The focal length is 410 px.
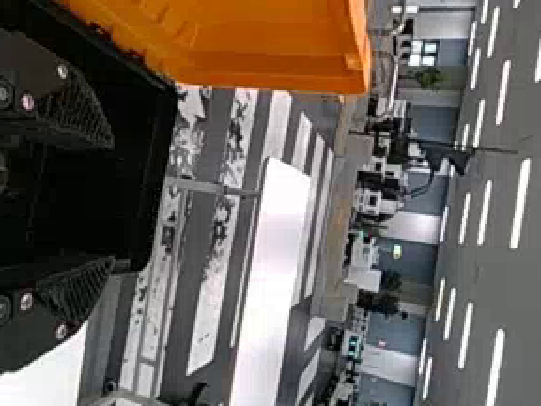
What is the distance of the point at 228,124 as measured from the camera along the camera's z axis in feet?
8.639

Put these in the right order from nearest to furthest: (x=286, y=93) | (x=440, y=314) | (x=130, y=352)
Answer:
(x=130, y=352) → (x=286, y=93) → (x=440, y=314)

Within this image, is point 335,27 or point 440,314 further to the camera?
point 440,314

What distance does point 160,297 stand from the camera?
2.097 meters

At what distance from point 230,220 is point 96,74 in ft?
8.458

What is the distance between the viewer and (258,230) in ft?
3.814

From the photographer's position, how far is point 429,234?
44.397ft

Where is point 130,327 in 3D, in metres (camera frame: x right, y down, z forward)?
(-0.669, 0.597, 1.902)

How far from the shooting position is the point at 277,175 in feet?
4.113

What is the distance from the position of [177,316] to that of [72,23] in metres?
2.298

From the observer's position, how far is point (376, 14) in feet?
24.977

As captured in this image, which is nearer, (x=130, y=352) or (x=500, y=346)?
(x=130, y=352)

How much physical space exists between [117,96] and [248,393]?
1.167 m

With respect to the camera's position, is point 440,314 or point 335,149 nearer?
point 335,149

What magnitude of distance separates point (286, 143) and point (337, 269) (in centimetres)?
442.1

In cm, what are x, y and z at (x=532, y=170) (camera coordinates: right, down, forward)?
(351.3, -44.3, 567.5)

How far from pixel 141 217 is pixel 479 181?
9.922m

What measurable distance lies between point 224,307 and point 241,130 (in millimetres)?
1315

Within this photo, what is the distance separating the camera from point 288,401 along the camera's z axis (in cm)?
617.9

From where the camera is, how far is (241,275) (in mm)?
3271

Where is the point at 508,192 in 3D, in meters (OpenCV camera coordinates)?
(3.821, -0.167, 6.794)

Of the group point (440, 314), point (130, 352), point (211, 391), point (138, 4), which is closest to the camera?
point (138, 4)

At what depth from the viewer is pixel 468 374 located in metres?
7.315
